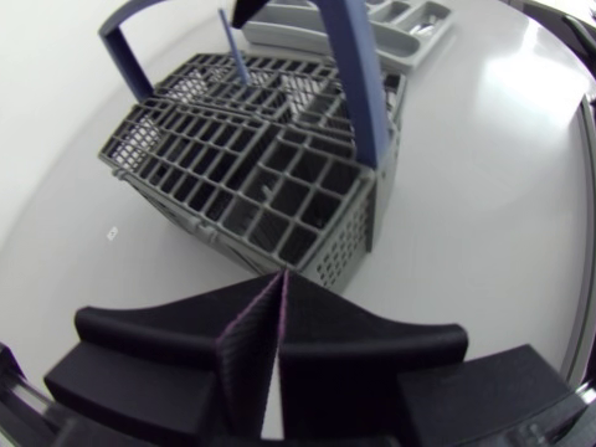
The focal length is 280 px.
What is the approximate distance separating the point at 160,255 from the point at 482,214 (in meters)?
0.331

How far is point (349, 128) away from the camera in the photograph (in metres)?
0.149

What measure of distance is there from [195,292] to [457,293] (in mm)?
235

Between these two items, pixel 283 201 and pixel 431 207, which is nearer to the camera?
pixel 283 201

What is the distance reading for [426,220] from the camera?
0.779 feet

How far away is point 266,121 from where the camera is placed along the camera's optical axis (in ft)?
0.528

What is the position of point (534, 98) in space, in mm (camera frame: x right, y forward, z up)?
(350, 274, 176)

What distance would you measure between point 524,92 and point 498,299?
320 mm

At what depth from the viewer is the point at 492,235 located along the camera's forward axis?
216 millimetres

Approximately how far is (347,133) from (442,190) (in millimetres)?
154

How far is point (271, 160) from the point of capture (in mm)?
148

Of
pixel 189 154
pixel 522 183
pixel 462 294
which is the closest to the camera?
pixel 189 154

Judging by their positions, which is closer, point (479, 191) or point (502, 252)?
point (502, 252)

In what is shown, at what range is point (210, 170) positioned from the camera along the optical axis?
15.1 cm

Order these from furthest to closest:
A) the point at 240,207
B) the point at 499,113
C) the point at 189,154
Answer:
the point at 499,113 > the point at 189,154 > the point at 240,207

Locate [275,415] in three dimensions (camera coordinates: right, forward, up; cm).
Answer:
(-1.9, 18.8, -15.5)

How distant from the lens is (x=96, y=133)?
45.3 centimetres

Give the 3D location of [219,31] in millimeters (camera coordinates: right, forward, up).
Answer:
(-195, 544, 456)

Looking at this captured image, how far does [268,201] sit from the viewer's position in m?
0.134

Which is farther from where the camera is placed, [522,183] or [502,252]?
[522,183]

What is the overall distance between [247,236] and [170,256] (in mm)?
186

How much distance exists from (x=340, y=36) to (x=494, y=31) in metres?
0.580

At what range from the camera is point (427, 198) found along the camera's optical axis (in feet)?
0.810
